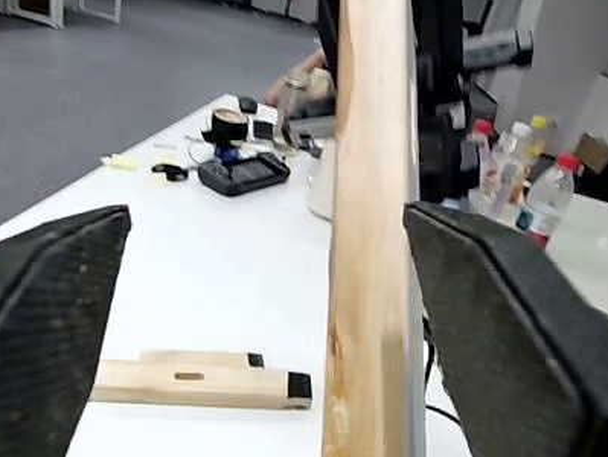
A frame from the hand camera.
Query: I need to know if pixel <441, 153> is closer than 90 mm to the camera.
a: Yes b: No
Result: b
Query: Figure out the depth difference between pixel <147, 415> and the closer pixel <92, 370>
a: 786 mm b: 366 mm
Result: b
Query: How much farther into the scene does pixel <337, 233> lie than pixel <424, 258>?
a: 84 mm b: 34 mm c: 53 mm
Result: b
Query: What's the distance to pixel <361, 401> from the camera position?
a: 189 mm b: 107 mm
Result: b
